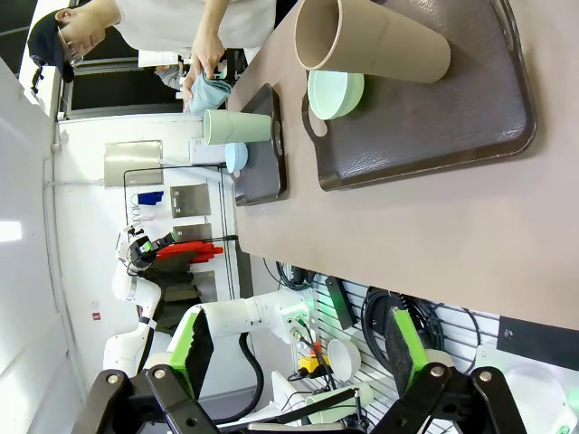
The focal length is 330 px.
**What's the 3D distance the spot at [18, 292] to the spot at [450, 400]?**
350.8cm

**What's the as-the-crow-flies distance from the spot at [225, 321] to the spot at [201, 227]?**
356.8cm

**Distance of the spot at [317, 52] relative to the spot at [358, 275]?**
35.5cm

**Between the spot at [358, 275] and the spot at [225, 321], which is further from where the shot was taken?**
the spot at [225, 321]

